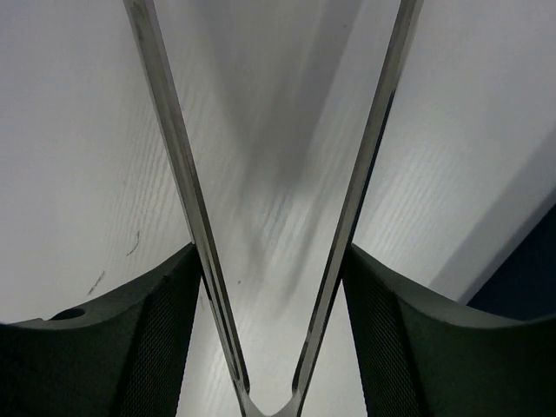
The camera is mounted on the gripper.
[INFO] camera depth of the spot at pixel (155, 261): 19.5 centimeters
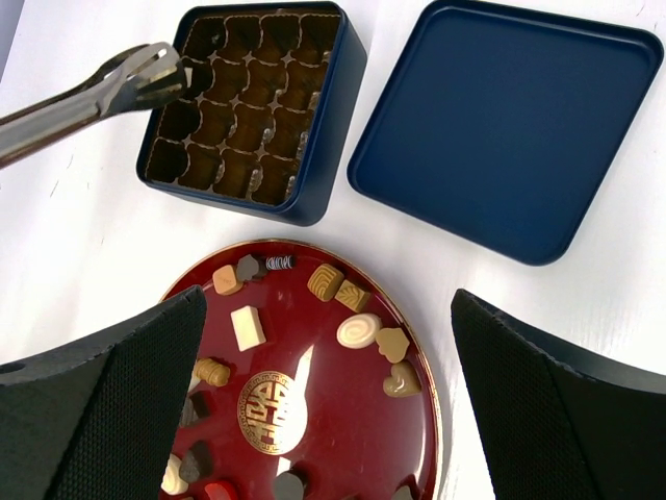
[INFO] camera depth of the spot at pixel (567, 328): 28.4 centimeters
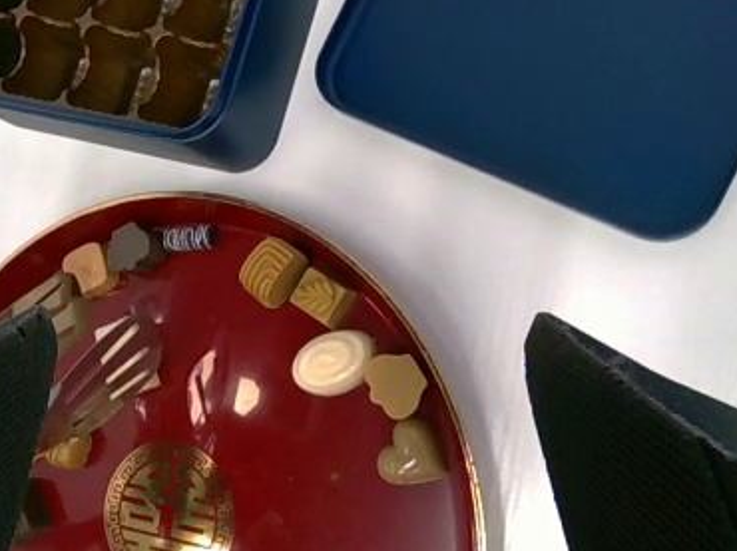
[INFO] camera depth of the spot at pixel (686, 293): 31.5 centimeters
